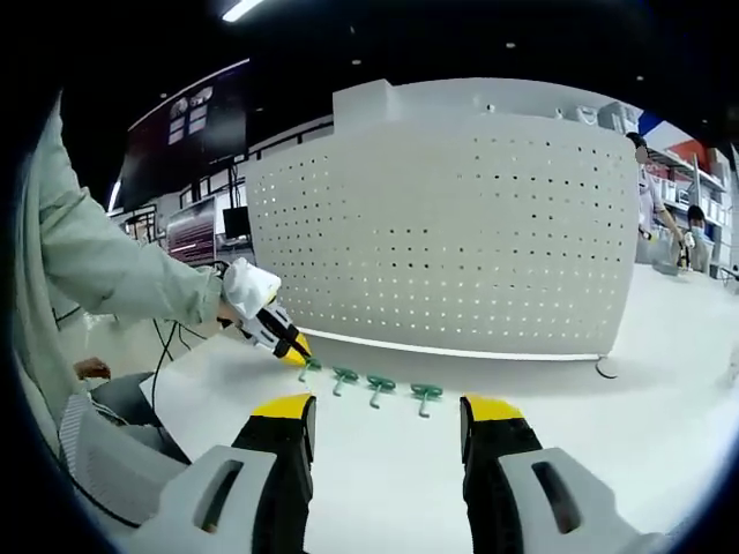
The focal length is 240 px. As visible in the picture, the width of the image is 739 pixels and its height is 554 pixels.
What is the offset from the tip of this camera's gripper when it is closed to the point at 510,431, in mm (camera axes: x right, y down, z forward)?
(35, -1, -59)

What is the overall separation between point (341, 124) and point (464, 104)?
4.920 ft

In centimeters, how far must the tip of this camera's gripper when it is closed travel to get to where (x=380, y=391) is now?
21.9

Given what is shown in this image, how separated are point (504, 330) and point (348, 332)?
10.93 inches

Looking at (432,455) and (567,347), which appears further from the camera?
(567,347)

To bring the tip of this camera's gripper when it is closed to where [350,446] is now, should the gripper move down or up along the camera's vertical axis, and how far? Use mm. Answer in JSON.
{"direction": "down", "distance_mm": 130}

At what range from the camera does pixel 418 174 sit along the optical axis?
31.3 cm

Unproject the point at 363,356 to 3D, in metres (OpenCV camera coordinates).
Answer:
(-0.035, 0.124, 0.409)

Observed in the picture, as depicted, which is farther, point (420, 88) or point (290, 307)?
point (420, 88)

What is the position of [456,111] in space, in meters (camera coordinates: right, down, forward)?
(0.829, -1.961, 2.174)

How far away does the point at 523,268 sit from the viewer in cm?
30.3

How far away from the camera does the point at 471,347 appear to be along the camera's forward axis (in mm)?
374

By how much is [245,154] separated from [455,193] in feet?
1.769

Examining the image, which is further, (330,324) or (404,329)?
(330,324)

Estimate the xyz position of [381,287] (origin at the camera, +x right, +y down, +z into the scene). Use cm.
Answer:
(-0.3, 0.6, 39.4)

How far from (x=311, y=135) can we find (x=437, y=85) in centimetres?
222.3

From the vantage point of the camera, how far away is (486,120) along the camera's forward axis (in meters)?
0.251

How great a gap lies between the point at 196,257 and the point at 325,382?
0.625 m

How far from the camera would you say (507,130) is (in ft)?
0.808

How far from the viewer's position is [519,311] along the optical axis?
0.326 meters

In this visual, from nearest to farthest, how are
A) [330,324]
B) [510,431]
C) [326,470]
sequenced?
[510,431] < [326,470] < [330,324]

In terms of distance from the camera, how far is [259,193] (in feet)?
1.390

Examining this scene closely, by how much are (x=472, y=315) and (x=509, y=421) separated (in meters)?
0.294

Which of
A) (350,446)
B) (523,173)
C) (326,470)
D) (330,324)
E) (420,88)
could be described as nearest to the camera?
(326,470)

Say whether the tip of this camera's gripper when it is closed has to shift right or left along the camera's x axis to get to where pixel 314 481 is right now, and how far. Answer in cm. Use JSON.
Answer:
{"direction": "left", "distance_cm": 8.3}

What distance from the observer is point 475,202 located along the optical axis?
0.981 ft

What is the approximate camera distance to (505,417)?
0.078 m
